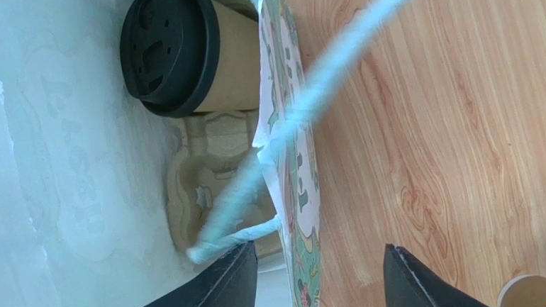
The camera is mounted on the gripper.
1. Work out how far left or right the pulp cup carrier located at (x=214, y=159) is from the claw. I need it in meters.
Left 0.093 meters.
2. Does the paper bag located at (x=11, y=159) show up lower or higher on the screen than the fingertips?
Higher.
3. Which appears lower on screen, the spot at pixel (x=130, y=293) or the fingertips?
The spot at pixel (x=130, y=293).
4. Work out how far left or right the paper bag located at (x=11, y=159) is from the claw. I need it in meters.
Left 0.135 meters.
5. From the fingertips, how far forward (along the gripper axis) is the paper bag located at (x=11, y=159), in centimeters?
About 5.7 centimeters.
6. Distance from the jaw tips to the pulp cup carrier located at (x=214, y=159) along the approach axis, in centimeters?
About 20.1 centimeters.
